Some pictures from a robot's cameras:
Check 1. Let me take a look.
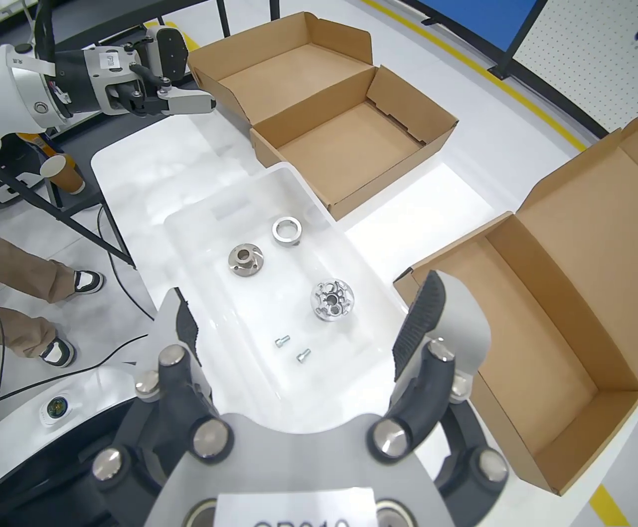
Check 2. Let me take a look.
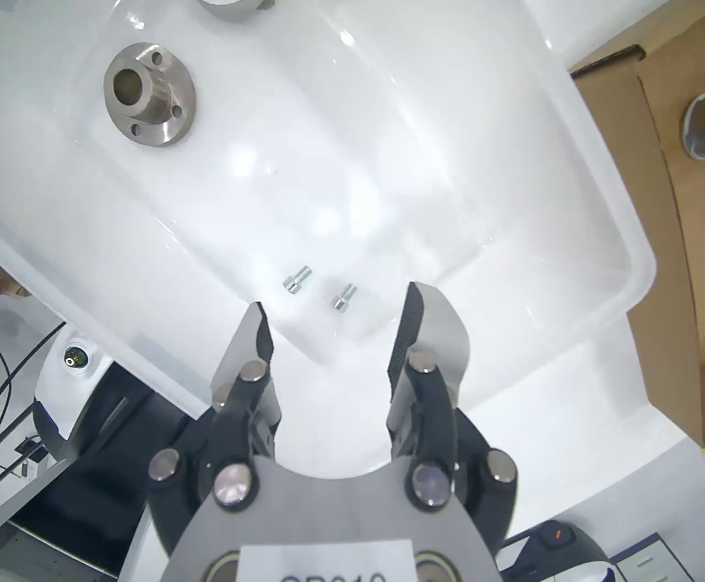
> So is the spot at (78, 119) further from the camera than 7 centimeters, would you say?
Yes.
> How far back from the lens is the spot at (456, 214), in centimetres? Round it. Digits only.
19
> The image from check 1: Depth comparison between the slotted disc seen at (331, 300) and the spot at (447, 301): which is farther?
slotted disc seen at (331, 300)
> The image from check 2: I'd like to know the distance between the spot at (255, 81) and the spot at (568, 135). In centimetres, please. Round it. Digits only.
21
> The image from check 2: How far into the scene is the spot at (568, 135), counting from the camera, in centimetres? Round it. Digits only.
16
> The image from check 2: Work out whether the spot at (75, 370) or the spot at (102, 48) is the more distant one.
spot at (75, 370)
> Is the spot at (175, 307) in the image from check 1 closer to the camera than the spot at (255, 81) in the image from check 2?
Yes.
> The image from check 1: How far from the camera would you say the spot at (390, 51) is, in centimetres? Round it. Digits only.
141
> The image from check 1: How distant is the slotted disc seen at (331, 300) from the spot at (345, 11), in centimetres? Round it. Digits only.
222
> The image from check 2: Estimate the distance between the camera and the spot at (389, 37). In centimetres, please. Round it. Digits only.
15
